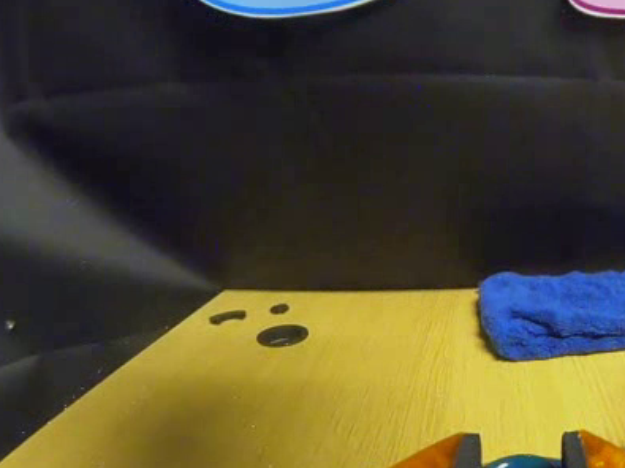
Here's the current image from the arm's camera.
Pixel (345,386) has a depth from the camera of 39.6 centimeters.
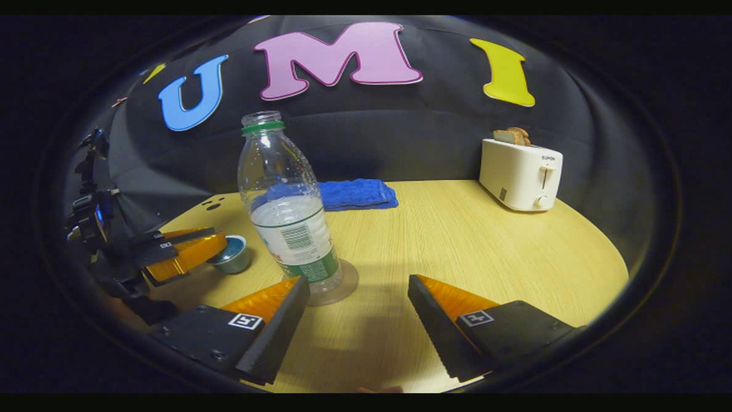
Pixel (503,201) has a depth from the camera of 36.9 centimeters.
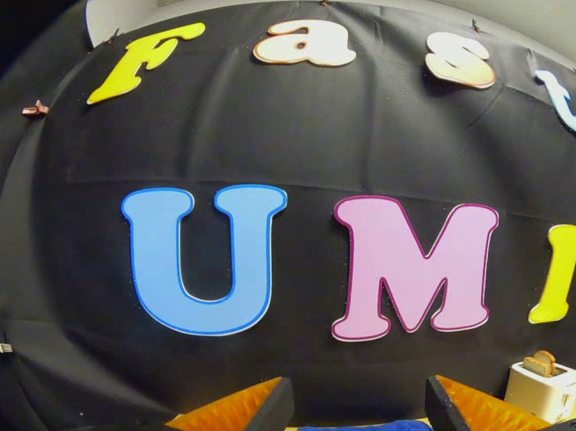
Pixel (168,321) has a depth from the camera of 46.5 centimeters.
